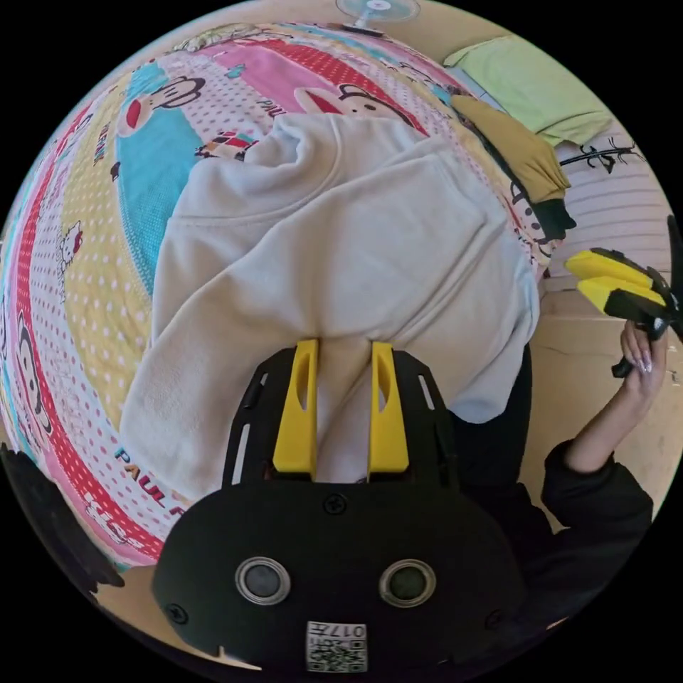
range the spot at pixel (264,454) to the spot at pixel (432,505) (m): 0.058
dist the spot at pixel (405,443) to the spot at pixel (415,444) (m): 0.004
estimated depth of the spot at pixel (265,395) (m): 0.086
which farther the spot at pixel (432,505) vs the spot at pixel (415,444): spot at pixel (415,444)
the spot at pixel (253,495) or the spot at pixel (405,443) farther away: spot at pixel (405,443)
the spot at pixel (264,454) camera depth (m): 0.063
